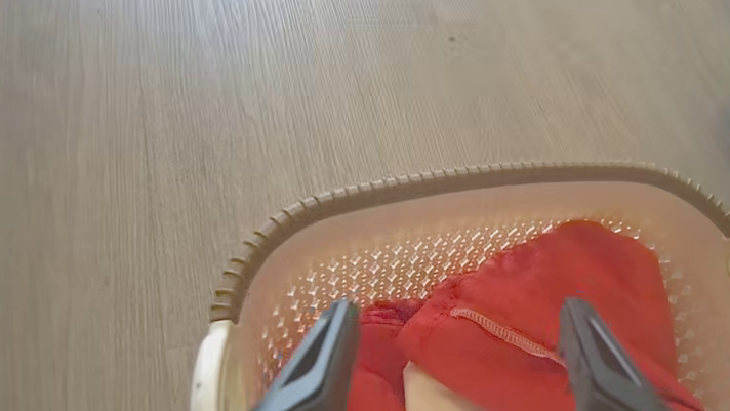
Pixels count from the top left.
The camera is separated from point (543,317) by 0.28m.
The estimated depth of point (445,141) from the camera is 0.48m.
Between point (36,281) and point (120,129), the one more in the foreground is point (36,281).
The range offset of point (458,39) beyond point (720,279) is 0.29m.
